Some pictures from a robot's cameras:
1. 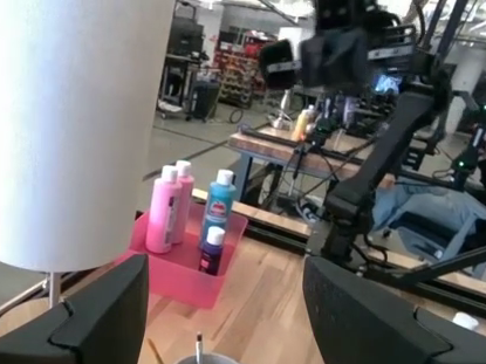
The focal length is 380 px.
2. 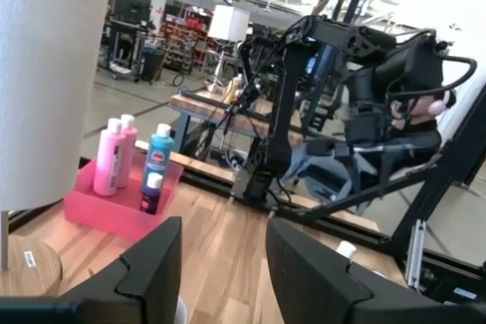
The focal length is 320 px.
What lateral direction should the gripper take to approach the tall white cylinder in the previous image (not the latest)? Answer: left
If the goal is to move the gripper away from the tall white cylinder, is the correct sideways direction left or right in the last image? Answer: right
